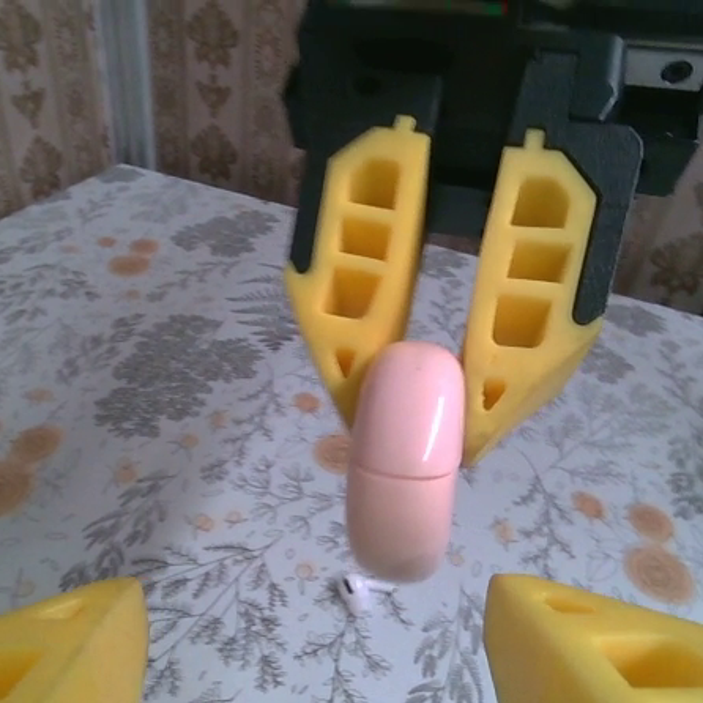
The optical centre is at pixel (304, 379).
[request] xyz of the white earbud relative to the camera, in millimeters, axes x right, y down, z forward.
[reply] (26, 109, 322)
